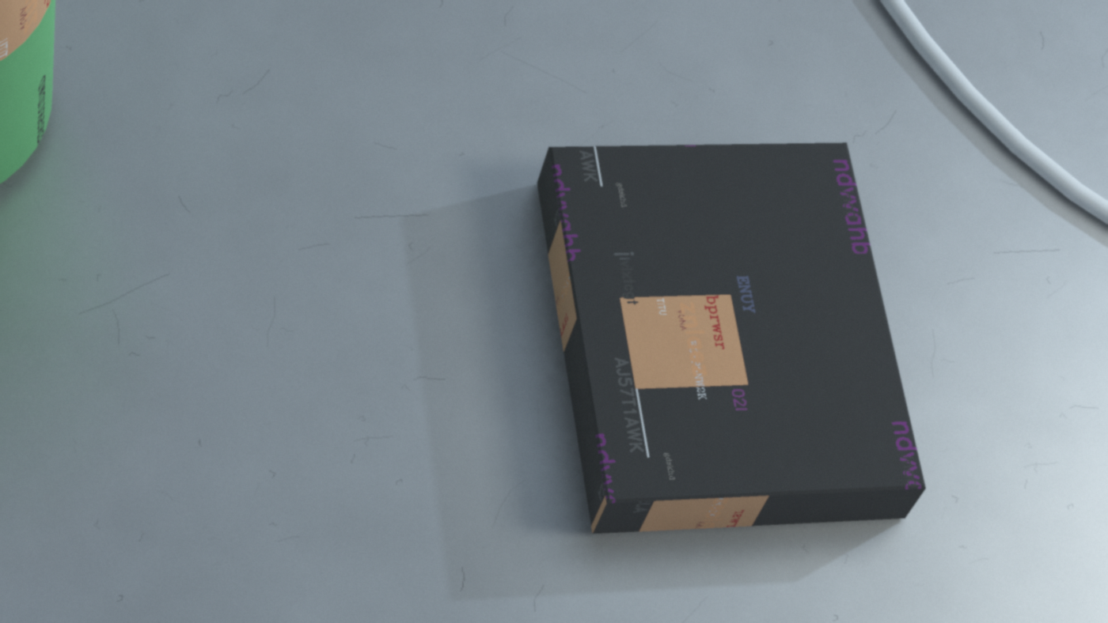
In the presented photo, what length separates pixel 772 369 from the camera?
2.480ft

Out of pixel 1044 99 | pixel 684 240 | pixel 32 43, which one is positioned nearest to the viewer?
pixel 32 43

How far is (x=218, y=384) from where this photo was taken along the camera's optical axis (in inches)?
29.32

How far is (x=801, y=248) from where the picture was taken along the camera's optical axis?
77.9 centimetres

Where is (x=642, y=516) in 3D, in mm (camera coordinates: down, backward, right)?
(58, -736, 25)

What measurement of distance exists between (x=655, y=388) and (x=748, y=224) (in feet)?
0.218

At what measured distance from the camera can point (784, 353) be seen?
0.759 m

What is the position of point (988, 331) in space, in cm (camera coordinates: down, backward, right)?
(0.6, -80.3, 13.5)

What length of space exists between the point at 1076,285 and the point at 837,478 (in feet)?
0.416

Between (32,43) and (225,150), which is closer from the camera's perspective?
(32,43)

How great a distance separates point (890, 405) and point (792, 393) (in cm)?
3.0

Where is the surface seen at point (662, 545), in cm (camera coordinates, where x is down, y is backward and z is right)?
(6.7, -74.5, 3.1)

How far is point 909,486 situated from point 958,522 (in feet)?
0.101

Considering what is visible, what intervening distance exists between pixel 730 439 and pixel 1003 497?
9.2cm

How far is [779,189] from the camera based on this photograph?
789 millimetres

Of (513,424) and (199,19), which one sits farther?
(199,19)

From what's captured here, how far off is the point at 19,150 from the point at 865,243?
0.831 feet

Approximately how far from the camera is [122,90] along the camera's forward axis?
31.06 inches

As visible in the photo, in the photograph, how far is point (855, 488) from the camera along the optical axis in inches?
29.17

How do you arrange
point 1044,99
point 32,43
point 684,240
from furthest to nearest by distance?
point 1044,99, point 684,240, point 32,43

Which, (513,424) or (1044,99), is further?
(1044,99)

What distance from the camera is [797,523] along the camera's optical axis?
756 millimetres

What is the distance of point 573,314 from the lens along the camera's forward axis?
0.757 m
